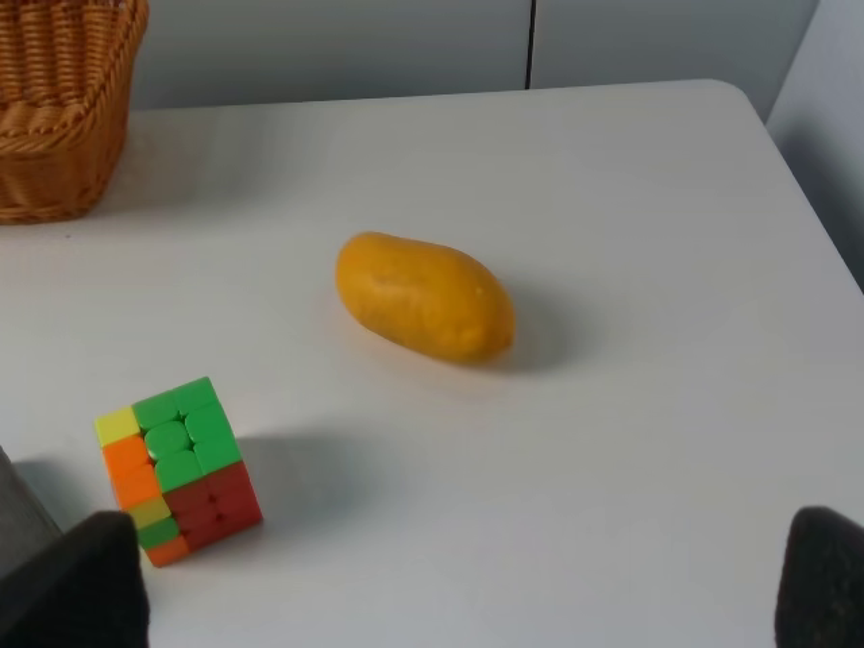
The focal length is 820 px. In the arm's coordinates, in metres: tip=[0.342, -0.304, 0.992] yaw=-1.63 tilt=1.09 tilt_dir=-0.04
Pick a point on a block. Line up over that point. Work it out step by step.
Block: at (18, 502)
Going straight down, the gripper lands: below the image
Offset right in the image ≈ -0.194 m
Offset up in the image ≈ 0.132 m
Image right, in the arm's axes = (cos(yaw), sin(yaw)) = (cos(-1.63), sin(-1.63)) = (-0.059, -0.998)
Image up, in the arm's axes = (-sin(yaw), cos(yaw)) = (0.998, -0.059)
Move = offset right × image right + offset up × image up = -0.194 × (-0.059, -0.998) + 0.132 × (0.998, -0.059) = (0.143, 0.186) m
Target = tip + move = (0.342, -0.304) + (0.143, 0.186) = (0.485, -0.118) m
Distance to move = √(0.143² + 0.186²) = 0.235 m
Lined up before the move (within 0.02 m)? 0.235 ≥ 0.02, so no
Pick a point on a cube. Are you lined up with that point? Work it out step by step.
Cube: at (186, 466)
Going straight down, the gripper lands: below the image
Offset right in the image ≈ -0.108 m
Offset up in the image ≈ 0.129 m
Image right, in the arm's axes = (cos(yaw), sin(yaw)) = (cos(-1.63), sin(-1.63)) = (-0.059, -0.998)
Image up, in the arm's axes = (-sin(yaw), cos(yaw)) = (0.998, -0.059)
Move = offset right × image right + offset up × image up = -0.108 × (-0.059, -0.998) + 0.129 × (0.998, -0.059) = (0.135, 0.100) m
Target = tip + move = (0.342, -0.304) + (0.135, 0.100) = (0.477, -0.204) m
Distance to move = √(0.135² + 0.100²) = 0.168 m
Lined up (within 0.02 m)? 0.168 ≥ 0.02, so no
